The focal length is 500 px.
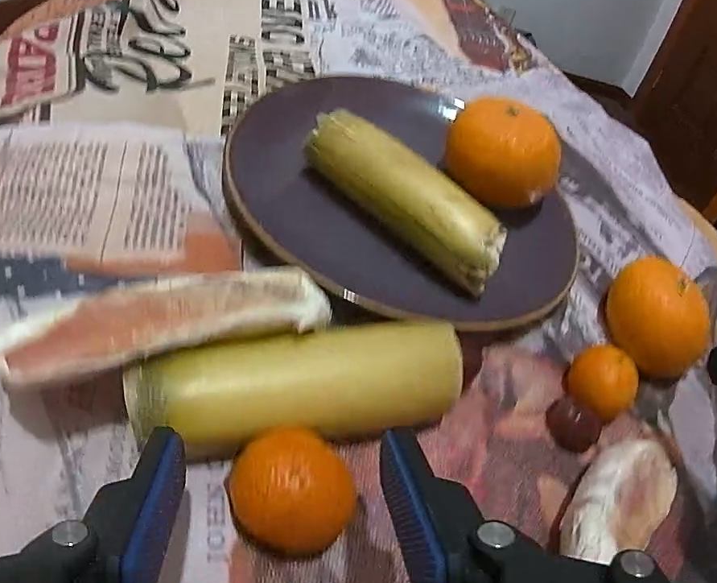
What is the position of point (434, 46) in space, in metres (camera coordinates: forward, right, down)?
(0.444, 0.081, -0.241)

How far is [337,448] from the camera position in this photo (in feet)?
0.53

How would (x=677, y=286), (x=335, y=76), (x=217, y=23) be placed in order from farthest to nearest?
(x=217, y=23) > (x=335, y=76) > (x=677, y=286)

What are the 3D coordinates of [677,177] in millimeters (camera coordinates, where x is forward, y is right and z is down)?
(1871, 1466, -521)

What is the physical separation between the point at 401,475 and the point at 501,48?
0.52 metres

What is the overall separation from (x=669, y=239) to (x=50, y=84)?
1.556 ft

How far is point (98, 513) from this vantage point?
0.08 metres

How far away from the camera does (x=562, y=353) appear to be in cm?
22.1

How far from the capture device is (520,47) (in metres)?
0.51

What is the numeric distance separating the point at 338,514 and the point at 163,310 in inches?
3.20

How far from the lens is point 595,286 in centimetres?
25.7

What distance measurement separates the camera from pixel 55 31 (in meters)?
0.30

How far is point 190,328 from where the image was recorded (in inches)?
5.62

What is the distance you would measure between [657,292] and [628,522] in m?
0.11

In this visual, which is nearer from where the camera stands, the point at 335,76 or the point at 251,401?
the point at 251,401

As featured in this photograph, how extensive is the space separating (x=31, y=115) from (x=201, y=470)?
22.4 cm

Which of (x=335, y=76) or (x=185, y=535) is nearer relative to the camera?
(x=185, y=535)

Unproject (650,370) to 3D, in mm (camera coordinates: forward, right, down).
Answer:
(218, 150, 37)

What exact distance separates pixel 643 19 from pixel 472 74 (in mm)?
2127

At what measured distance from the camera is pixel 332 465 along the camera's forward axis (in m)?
0.13

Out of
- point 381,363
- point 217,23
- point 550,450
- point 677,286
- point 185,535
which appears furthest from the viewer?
point 217,23

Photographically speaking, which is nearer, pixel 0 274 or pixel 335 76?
pixel 0 274

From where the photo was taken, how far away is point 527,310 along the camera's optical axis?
0.705 feet
